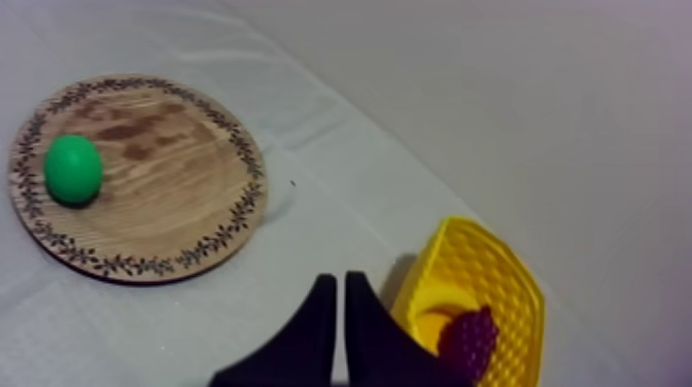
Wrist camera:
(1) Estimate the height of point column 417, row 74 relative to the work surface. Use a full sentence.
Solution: Measured up from the work surface, point column 417, row 74 is at 4.4 inches.
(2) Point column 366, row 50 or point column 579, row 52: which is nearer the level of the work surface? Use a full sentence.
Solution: The one that's lower is point column 366, row 50.
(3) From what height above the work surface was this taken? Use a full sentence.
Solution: The camera is 13.7 inches above the work surface.
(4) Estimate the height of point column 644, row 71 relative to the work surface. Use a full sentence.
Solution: Point column 644, row 71 is 14.5 inches above the work surface.
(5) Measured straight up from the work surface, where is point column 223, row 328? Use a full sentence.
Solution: Relative to the work surface, the height of point column 223, row 328 is 0.0 inches.
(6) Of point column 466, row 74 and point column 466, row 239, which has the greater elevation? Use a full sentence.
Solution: The one that's higher is point column 466, row 74.
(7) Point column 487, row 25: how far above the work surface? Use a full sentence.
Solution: Relative to the work surface, the height of point column 487, row 25 is 9.8 inches.
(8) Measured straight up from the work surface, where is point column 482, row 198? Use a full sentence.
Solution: Measured up from the work surface, point column 482, row 198 is at 0.9 inches.
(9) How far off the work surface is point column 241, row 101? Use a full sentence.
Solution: Measured up from the work surface, point column 241, row 101 is at 0.0 inches.
